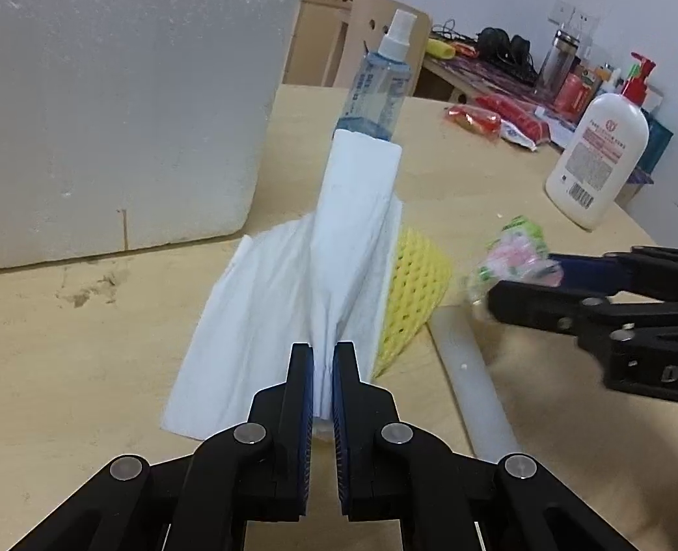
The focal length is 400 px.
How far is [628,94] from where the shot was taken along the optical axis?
0.29 metres

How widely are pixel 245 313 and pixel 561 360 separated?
0.19m

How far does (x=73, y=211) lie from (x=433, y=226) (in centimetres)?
23.0

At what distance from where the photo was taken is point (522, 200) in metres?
0.37

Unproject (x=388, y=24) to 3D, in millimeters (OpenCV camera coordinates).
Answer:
(131, -622, 853)

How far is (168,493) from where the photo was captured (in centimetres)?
6.5

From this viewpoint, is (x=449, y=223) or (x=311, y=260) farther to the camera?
(x=449, y=223)

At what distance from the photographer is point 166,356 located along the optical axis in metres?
0.15

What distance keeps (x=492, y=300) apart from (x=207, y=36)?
15.7 cm

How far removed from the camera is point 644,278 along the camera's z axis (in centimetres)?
15.6

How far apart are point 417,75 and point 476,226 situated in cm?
68.7

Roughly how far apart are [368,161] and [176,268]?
0.352ft

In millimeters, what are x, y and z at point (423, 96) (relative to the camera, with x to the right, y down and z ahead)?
(216, -442, 914)

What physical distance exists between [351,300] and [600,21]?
1.35 meters

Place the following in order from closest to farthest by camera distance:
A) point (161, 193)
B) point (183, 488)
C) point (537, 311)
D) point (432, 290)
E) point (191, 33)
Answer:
point (183, 488)
point (191, 33)
point (537, 311)
point (161, 193)
point (432, 290)

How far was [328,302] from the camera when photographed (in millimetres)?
122

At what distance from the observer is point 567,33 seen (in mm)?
826

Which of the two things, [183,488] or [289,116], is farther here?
[289,116]

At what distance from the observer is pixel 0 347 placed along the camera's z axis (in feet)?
0.41

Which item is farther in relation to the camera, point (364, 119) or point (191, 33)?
point (364, 119)

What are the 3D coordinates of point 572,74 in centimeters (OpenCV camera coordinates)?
(66.8, -54.9, 88.3)

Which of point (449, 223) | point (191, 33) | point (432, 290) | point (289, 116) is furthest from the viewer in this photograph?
point (289, 116)

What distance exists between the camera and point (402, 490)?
0.07 meters
